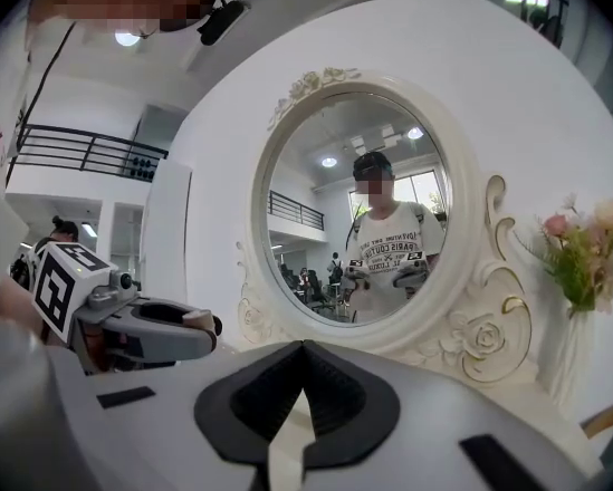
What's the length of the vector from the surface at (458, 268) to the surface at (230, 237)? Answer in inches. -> approximately 25.1in
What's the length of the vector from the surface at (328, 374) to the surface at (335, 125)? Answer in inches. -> approximately 19.2in
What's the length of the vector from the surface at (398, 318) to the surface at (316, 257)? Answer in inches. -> approximately 8.3in
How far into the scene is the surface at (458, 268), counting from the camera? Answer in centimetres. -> approximately 19.1cm
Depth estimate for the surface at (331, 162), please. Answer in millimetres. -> approximately 388mm
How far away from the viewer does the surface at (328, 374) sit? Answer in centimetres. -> approximately 6.7cm
